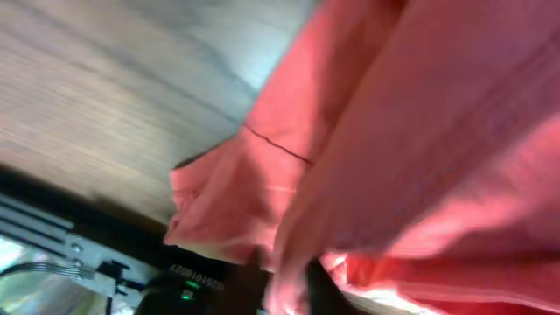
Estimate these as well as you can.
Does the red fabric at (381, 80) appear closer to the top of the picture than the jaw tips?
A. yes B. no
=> A.
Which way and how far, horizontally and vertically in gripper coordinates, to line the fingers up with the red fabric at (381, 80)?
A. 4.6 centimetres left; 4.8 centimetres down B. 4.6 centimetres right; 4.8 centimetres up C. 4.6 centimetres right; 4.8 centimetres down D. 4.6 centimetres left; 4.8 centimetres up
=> B.
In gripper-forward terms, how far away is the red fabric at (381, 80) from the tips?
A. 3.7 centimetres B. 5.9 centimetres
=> B.
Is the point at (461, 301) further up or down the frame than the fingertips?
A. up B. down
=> B.
